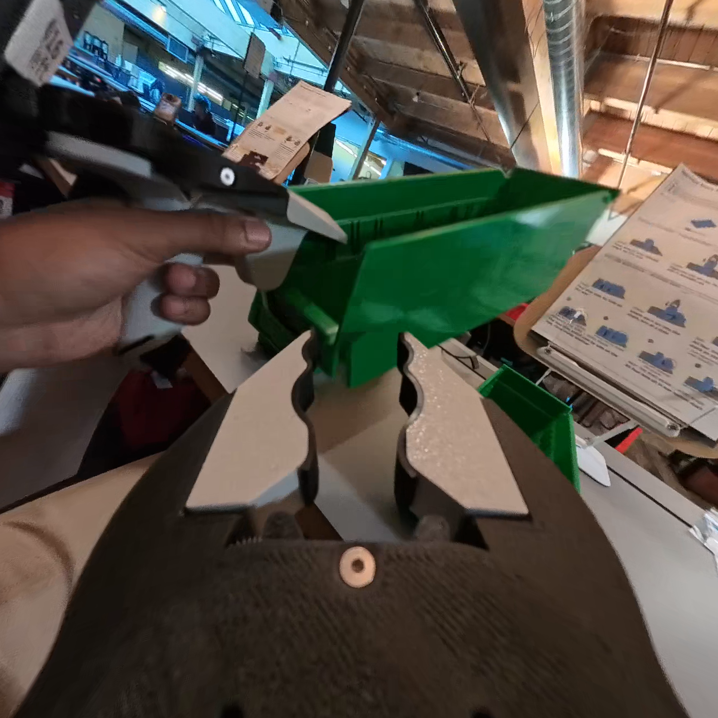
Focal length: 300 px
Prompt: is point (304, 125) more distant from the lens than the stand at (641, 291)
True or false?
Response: True.

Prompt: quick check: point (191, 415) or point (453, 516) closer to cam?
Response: Point (453, 516), it seems.

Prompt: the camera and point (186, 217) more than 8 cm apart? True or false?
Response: True.

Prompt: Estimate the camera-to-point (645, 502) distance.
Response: The depth is 53.3 cm.

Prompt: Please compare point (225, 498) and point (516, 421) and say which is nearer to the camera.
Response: It looks like point (225, 498) is nearer.

